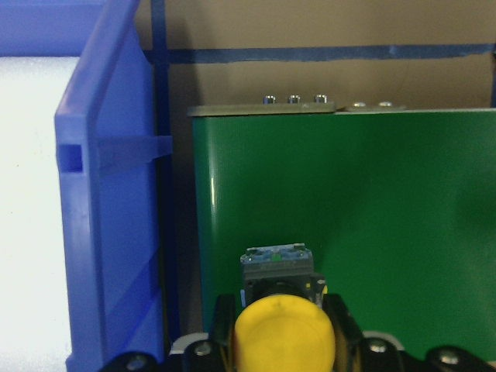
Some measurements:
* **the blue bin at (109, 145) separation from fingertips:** 0.10 m
